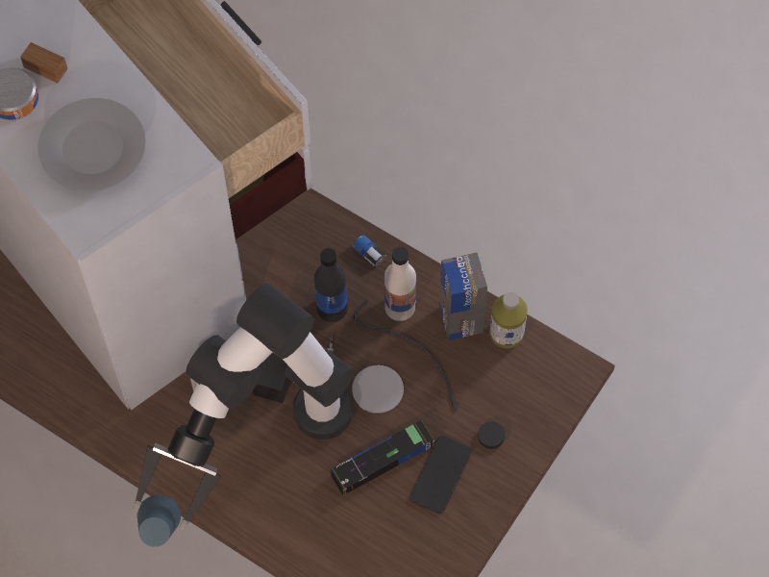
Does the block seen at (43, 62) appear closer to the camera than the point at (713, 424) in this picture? yep
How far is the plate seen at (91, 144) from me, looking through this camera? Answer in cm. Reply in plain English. That's 312 centimetres.
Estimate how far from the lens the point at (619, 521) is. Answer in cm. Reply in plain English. Its depth is about 433 centimetres.
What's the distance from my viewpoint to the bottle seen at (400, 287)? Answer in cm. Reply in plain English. The depth is 356 centimetres.
